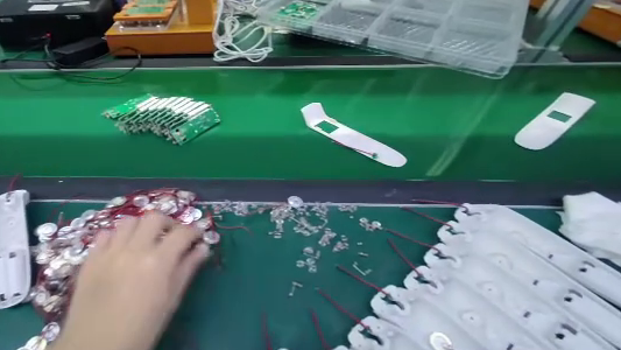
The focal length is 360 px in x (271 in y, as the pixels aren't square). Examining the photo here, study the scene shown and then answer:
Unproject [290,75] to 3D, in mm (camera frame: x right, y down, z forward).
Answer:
(-37, -290, 779)

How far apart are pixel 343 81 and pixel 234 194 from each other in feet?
1.621

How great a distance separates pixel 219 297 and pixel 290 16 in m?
0.515

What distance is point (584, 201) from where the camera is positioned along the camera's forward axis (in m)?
0.447

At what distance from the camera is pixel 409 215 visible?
42.4cm

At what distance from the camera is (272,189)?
0.430 meters

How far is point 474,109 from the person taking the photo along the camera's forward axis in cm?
73.0

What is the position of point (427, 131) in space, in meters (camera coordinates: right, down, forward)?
(0.183, -0.096, 0.628)

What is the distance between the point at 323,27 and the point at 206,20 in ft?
0.694

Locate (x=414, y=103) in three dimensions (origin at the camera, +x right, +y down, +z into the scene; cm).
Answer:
(19.8, -18.4, 73.1)

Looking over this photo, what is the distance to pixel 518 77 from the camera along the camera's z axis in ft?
2.395

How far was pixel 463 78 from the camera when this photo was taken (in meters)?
0.816

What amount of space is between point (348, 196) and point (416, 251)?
8.7cm

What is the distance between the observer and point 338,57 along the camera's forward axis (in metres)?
0.673

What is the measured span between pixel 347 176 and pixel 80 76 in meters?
0.512

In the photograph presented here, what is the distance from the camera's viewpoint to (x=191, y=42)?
0.574 meters

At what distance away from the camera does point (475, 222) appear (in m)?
0.421
